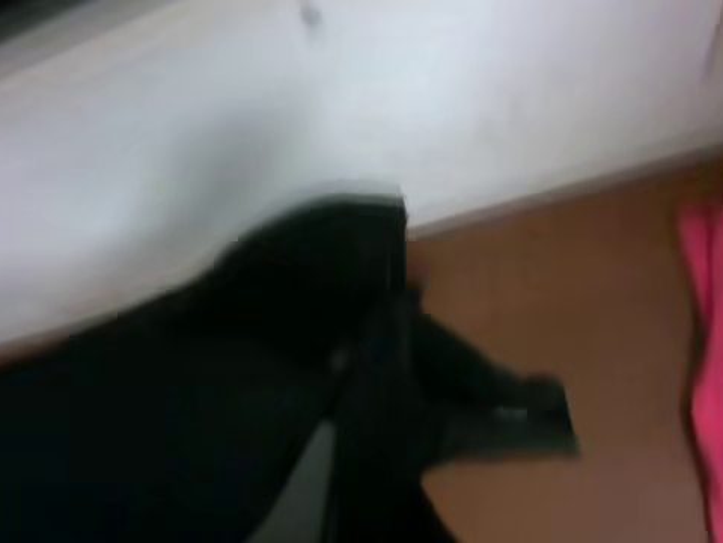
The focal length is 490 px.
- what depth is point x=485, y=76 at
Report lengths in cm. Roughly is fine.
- about 49 centimetres
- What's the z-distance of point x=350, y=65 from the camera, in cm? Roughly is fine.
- about 45 centimetres
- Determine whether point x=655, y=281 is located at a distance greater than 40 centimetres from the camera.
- yes
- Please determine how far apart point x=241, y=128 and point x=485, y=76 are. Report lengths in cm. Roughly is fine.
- about 25 centimetres
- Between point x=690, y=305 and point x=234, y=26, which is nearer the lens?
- point x=234, y=26
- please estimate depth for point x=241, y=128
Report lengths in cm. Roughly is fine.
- about 50 centimetres
